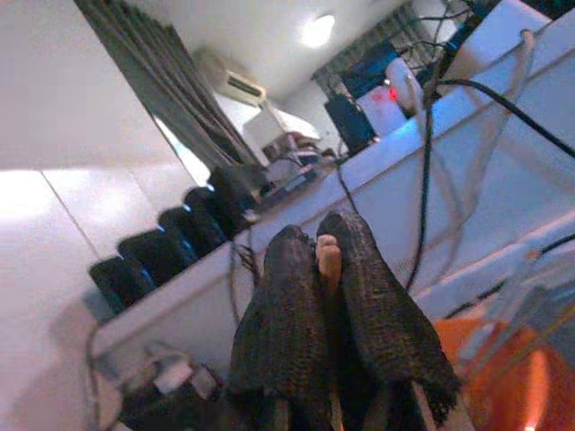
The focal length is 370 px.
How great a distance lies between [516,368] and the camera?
0.237 meters

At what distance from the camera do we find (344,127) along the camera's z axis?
508mm

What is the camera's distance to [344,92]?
507mm

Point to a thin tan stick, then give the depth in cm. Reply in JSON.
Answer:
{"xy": [330, 259], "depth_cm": 7.4}

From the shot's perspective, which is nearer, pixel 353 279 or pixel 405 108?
pixel 353 279

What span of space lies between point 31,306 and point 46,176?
0.318 meters

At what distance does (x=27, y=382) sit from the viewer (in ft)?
1.782

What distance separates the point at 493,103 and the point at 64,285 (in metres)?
0.741

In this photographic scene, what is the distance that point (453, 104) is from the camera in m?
0.399

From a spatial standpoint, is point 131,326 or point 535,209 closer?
point 535,209

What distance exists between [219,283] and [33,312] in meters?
0.335

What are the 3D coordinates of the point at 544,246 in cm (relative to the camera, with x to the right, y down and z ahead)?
(29.1, 3.1, 41.2)

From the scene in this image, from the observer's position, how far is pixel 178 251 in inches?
24.03

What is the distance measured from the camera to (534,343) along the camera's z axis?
0.243m

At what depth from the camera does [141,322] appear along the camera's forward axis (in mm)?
594

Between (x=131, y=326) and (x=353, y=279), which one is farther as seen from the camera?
(x=131, y=326)

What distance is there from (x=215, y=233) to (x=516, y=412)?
46.0 cm

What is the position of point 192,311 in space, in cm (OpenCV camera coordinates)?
(-15.5, 14.6, 57.2)
